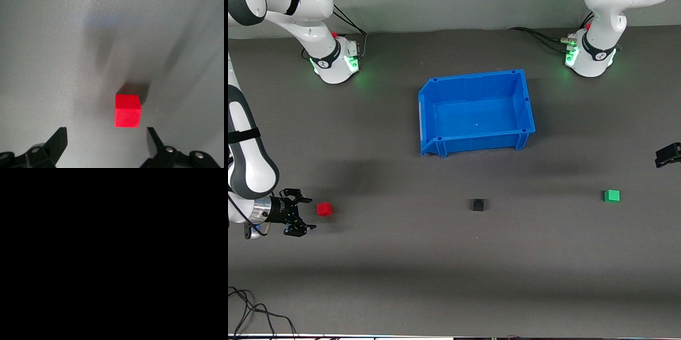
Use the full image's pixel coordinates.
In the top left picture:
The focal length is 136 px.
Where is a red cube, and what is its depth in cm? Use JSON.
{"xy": [128, 111], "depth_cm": 17.9}
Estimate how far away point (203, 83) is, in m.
0.20
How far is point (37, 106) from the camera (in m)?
0.22
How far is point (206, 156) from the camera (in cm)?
9.3
